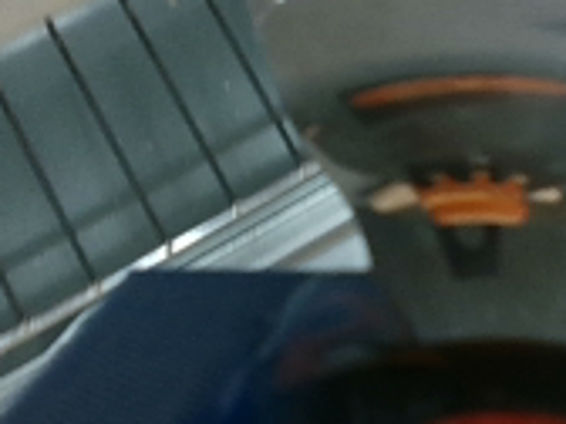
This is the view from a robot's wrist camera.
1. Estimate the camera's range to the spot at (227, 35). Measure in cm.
24.8
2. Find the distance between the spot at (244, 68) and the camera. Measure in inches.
9.7
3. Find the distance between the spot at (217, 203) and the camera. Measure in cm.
24.2
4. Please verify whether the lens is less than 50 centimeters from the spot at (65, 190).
Yes.
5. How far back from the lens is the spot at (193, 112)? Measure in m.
0.246
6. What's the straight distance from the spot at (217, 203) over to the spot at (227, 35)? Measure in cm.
4.1
